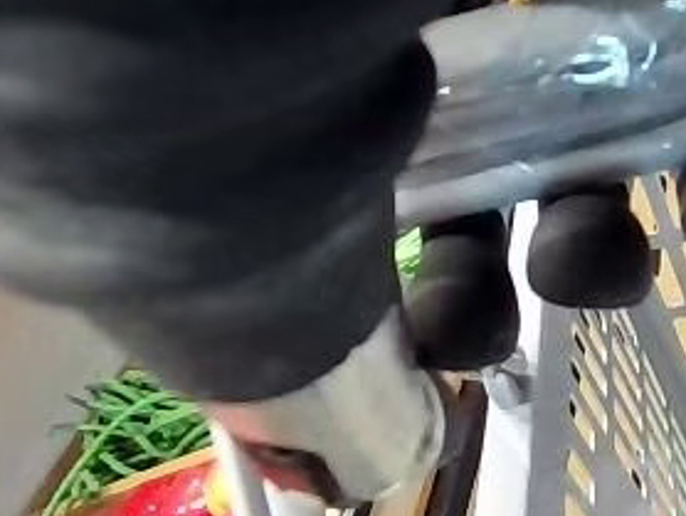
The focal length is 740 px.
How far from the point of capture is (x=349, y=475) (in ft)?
0.293

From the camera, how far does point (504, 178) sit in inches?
4.29

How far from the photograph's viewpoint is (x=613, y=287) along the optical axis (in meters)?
0.113

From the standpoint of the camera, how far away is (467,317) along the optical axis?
4.18 inches

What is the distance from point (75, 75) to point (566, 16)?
2.23 inches

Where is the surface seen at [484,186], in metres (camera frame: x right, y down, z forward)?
(0.021, -0.011, 0.110)

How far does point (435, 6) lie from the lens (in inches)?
2.36

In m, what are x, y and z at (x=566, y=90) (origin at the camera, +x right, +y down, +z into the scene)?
(0.028, -0.021, 0.091)

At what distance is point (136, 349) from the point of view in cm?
7.3

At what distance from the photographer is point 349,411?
3.19 inches

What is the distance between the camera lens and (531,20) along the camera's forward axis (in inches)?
3.38

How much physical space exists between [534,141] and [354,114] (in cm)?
4.9

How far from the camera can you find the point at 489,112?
0.096 meters

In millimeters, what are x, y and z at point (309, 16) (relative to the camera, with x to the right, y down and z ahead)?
(-2, -17, 52)

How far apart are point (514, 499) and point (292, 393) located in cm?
11.7

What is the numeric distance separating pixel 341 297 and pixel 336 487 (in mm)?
31
